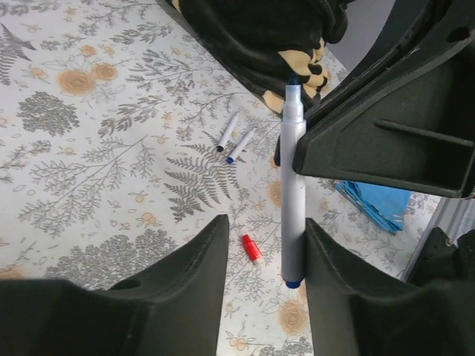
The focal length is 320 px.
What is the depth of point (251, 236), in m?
0.432
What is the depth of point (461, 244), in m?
0.477
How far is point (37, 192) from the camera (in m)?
0.336
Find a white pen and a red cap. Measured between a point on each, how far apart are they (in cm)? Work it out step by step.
White pen: at (246, 139), depth ≈ 49.0 cm
Red cap: at (252, 251), depth ≈ 41.1 cm
Gap in the image plane ≈ 15.6 cm
Depth gap = 49.0 - 41.1 = 7.9 cm
Distance = √(gap in the image plane² + depth gap²) = √(15.6² + 7.9²) = 17.5 cm
